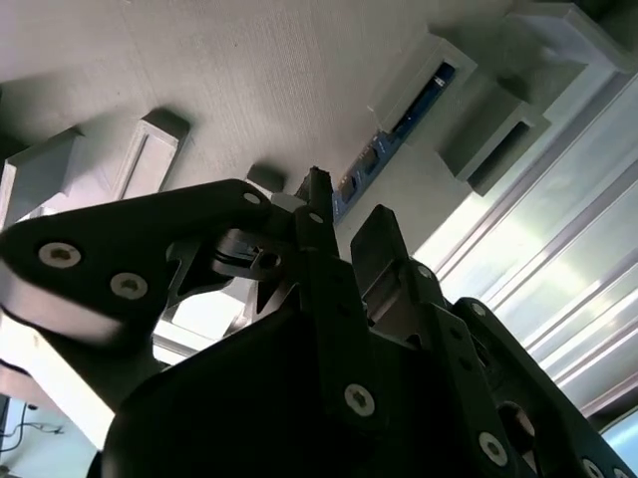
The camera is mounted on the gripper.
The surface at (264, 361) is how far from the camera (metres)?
0.073
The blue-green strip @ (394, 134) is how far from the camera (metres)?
0.145
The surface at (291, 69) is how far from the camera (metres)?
0.154
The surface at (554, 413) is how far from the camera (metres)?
0.089
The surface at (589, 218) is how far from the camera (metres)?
0.191
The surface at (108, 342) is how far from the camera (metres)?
0.070
